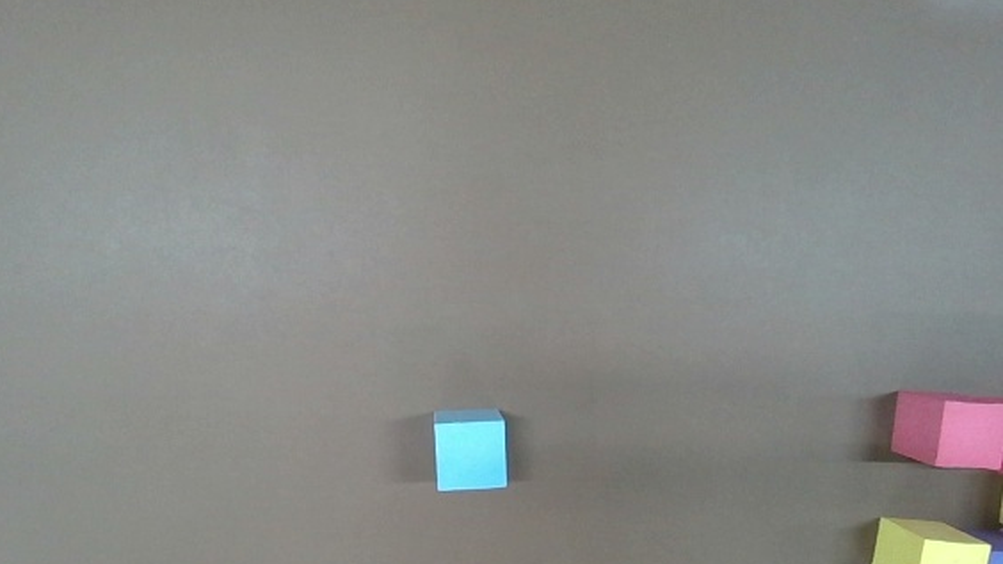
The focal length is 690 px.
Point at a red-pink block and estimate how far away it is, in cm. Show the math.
Pixel: (945, 431)
Edge pixels: (946, 467), (949, 394)
Apparent span = √((949 − 946)² + (467 − 394)²) = 73 px
Real span ≈ 6.6 cm
Distance = focal length × real span / apparent span = 690 × 6.6 / 73 = 62.4 cm
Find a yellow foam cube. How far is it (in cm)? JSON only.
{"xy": [925, 561], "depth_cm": 61.3}
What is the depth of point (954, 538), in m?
0.627
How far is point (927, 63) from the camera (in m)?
0.623
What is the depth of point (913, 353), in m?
0.653
